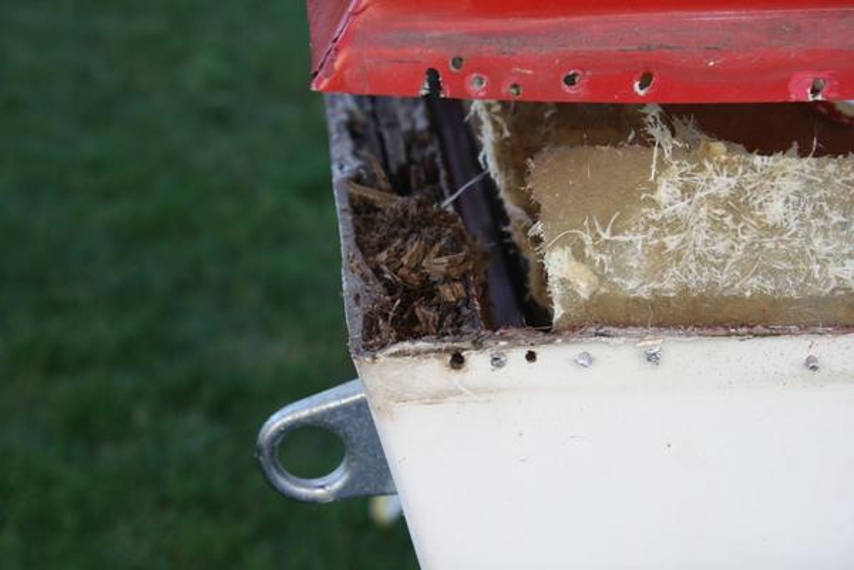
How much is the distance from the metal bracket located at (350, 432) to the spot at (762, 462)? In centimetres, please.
~18.6cm.

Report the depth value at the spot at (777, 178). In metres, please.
~0.706m.

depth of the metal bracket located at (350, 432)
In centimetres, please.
~79.9cm.

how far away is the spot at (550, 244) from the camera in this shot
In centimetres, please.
~69.9cm.

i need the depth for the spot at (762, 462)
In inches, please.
~28.5in.

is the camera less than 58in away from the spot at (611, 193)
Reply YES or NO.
YES.

